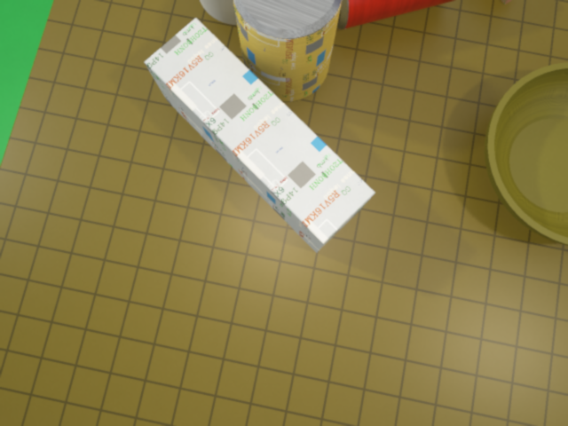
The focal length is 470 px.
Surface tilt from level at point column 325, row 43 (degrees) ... 89 degrees
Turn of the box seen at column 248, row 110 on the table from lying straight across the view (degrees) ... 46 degrees
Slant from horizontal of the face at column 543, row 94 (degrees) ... 44 degrees
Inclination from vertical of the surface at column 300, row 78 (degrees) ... 0 degrees
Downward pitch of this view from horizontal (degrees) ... 80 degrees
